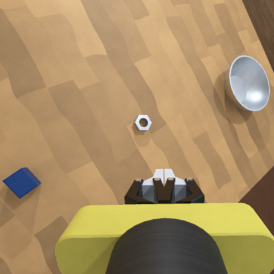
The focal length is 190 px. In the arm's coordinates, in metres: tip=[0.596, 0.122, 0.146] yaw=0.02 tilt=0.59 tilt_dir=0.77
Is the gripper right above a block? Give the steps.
Block: at (22, 182)
Going straight down, the gripper lands at: (124, 171)
Error right in the image ≈ -0.131 m
Error up in the image ≈ -0.005 m
Image right, in the arm's axes = (cos(yaw), sin(yaw)) = (cos(0.02), sin(0.02)) = (1.000, 0.020)
Image up, in the arm's axes = (-sin(yaw), cos(yaw)) = (-0.020, 1.000)
Move = error right * image right + error up * image up = -0.131 * (1.000, 0.020) + (-0.005) * (-0.020, 1.000) = (-0.131, -0.008) m
Target = tip + move = (0.596, 0.122) + (-0.131, -0.008) = (0.465, 0.114) m
Distance to move = sqrt((-0.131)^2 + (-0.008)^2) = 0.131 m
Lined up (within 0.02 m)? 0.131 >= 0.02, so no
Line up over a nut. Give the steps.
Nut: at (145, 119)
Going straight down, the gripper lands at: (124, 171)
Error right in the image ≈ 0.034 m
Error up in the image ≈ 0.087 m
Image right, in the arm's axes = (cos(yaw), sin(yaw)) = (cos(0.02), sin(0.02)) = (1.000, 0.020)
Image up, in the arm's axes = (-sin(yaw), cos(yaw)) = (-0.020, 1.000)
Move = error right * image right + error up * image up = 0.034 * (1.000, 0.020) + 0.087 * (-0.020, 1.000) = (0.032, 0.088) m
Target = tip + move = (0.596, 0.122) + (0.032, 0.088) = (0.628, 0.210) m
Distance to move = sqrt(0.032^2 + 0.088^2) = 0.094 m
Lined up before the move (within 0.02 m)? 0.094 >= 0.02, so no
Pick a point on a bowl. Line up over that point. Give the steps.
Bowl: at (247, 84)
Going straight down, the gripper lands at: (124, 171)
Error right in the image ≈ 0.294 m
Error up in the image ≈ 0.194 m
Image right, in the arm's axes = (cos(yaw), sin(yaw)) = (cos(0.02), sin(0.02)) = (1.000, 0.020)
Image up, in the arm's axes = (-sin(yaw), cos(yaw)) = (-0.020, 1.000)
Move = error right * image right + error up * image up = 0.294 * (1.000, 0.020) + 0.194 * (-0.020, 1.000) = (0.290, 0.200) m
Target = tip + move = (0.596, 0.122) + (0.290, 0.200) = (0.886, 0.322) m
Distance to move = sqrt(0.290^2 + 0.200^2) = 0.352 m
Lined up before the move (within 0.02 m)? 0.352 >= 0.02, so no
